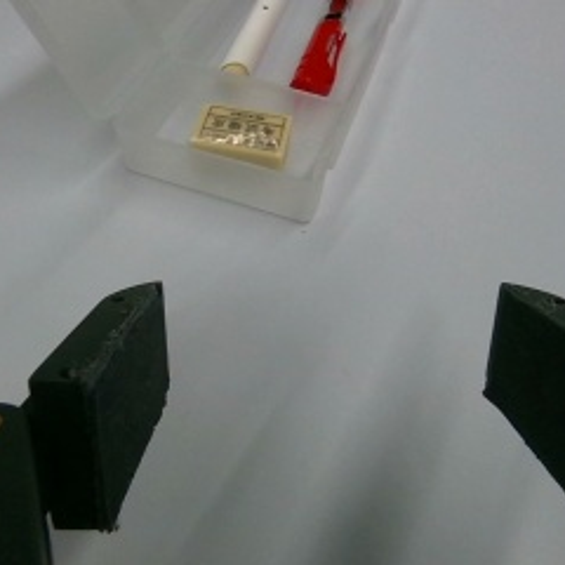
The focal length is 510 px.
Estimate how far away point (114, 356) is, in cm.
7.3
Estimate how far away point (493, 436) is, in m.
0.138
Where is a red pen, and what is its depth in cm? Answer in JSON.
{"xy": [314, 76], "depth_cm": 20.4}
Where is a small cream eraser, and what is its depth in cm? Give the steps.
Position in the image: (241, 135)
Endpoints: (196, 125), (288, 144)
Size in pixels = √((288 - 196)² + (144 - 125)²) = 94 px
Real size ≈ 3.3 cm
Distance = focal length × real size / size in pixels = 510 × 3.3 / 94 = 17.9 cm
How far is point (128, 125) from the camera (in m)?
0.180
